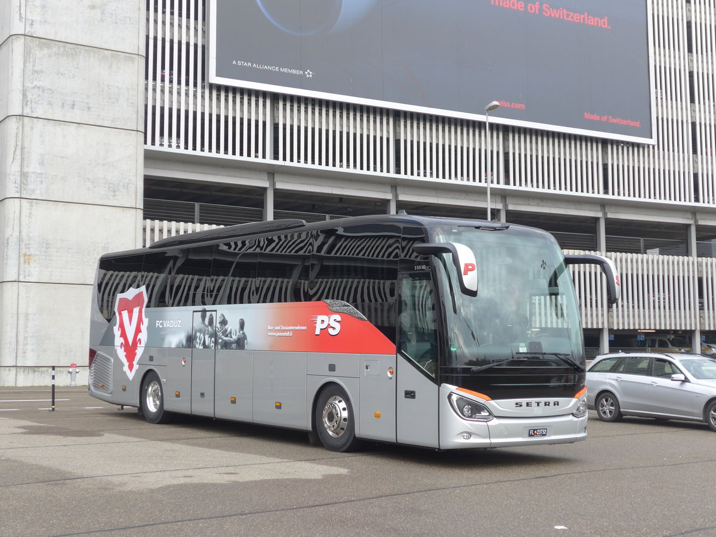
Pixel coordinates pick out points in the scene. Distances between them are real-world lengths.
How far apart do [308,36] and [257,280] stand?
86.9 ft

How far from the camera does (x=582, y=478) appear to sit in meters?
9.95

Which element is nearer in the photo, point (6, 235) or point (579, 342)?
point (579, 342)

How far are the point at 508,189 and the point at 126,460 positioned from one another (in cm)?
3452

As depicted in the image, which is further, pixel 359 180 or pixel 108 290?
pixel 359 180

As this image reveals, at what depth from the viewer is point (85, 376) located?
31688 mm

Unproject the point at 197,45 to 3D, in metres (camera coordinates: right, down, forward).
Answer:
(-7.15, -9.94, 37.12)

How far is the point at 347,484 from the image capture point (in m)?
9.19

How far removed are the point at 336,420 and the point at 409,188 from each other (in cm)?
3088

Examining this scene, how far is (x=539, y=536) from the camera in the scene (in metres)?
6.78

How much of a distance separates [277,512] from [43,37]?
28.1 metres

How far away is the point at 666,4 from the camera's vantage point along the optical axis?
4847 centimetres

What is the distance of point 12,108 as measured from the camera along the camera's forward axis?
30.5m

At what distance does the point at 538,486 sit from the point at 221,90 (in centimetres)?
3060

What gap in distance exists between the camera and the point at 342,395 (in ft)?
39.8

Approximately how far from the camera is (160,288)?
1650 centimetres

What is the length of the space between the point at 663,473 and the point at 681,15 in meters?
44.8

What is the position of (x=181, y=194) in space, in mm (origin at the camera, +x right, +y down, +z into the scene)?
(-8809, -3682, 41719)

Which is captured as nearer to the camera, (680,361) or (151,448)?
(151,448)

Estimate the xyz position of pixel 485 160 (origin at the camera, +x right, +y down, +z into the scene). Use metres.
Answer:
(6.56, -5.58, 43.00)

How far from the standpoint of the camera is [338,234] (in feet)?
40.4

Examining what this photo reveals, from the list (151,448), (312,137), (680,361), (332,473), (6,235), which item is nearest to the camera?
(332,473)

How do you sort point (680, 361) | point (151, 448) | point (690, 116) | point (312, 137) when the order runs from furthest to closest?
point (690, 116) > point (312, 137) > point (680, 361) > point (151, 448)
